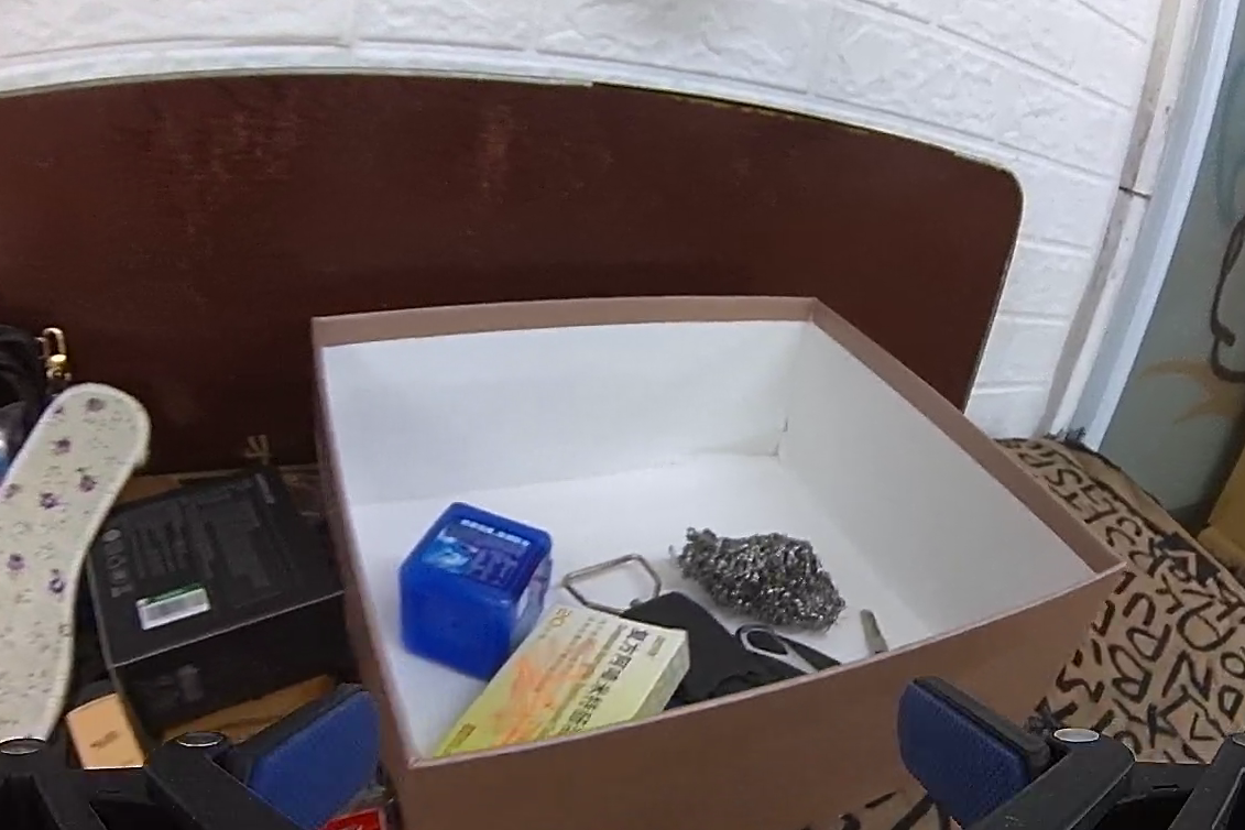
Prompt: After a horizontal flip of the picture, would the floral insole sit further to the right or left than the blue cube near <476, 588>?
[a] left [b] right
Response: b

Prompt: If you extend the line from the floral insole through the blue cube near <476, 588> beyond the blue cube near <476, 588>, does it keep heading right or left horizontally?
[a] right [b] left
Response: a

